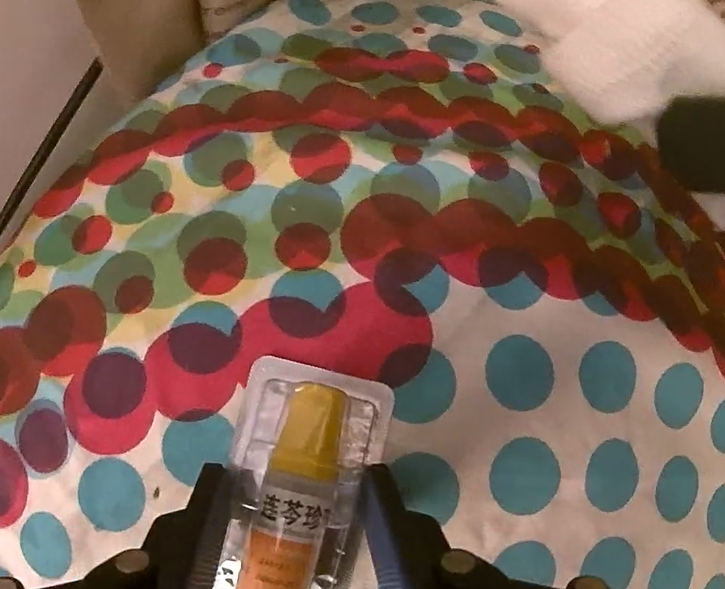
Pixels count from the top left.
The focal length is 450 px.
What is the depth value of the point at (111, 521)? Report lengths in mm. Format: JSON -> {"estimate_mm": 111}
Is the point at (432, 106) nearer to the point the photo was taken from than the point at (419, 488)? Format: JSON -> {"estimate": false}
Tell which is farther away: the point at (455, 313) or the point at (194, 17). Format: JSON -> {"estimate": "point at (194, 17)"}
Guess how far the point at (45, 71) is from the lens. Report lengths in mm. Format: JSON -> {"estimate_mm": 129}
